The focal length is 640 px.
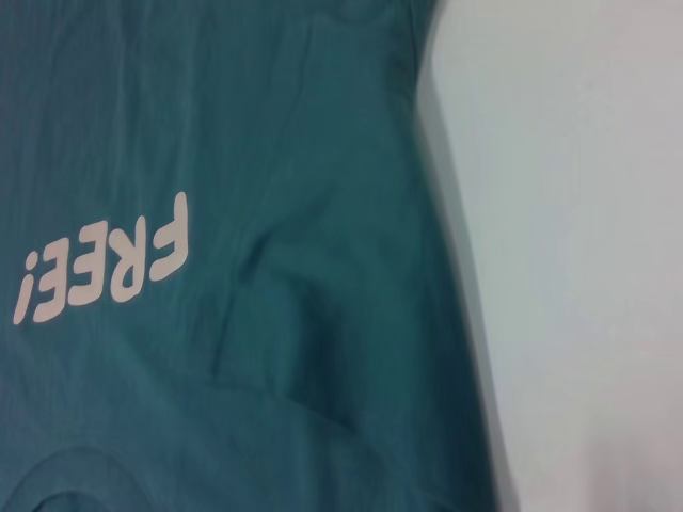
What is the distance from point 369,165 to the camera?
0.962ft

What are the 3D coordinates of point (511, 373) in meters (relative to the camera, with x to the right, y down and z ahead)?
(0.060, 0.042, 0.237)

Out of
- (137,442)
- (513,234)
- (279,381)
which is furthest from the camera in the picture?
(137,442)

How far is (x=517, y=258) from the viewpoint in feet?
0.806

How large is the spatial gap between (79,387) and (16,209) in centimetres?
18.0

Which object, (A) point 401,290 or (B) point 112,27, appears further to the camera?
(B) point 112,27

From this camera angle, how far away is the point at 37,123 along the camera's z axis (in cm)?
50.6

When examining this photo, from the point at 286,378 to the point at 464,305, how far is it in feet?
0.295

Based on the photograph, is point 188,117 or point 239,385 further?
point 188,117

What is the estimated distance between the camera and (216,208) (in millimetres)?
352

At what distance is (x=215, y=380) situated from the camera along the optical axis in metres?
0.320

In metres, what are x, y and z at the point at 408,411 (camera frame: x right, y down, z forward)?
(0.023, 0.060, 0.252)

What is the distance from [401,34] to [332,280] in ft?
0.390

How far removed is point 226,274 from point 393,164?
108mm

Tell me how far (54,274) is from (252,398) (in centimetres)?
21.0

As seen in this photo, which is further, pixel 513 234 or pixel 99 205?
pixel 99 205

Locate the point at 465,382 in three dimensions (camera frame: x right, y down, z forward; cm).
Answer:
(4.5, 4.7, 24.5)

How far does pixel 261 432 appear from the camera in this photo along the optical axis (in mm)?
292

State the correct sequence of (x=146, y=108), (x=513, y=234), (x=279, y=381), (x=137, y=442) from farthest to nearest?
(x=146, y=108) > (x=137, y=442) > (x=279, y=381) > (x=513, y=234)

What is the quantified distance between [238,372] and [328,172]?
10.5 cm

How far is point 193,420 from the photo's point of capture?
1.053ft

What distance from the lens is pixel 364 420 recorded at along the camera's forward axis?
0.262 metres

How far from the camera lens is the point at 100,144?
1.451 ft
